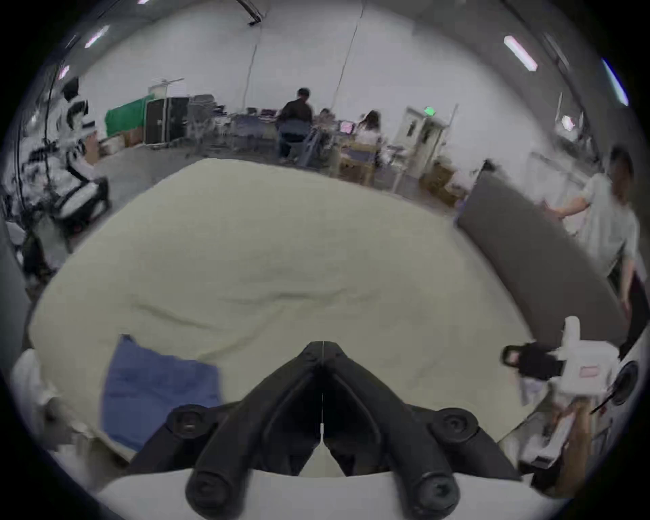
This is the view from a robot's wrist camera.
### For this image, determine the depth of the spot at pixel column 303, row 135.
~8.0 ft.

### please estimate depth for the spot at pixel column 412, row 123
~14.8 ft.

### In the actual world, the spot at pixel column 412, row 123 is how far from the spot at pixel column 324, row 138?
~10.7 ft.

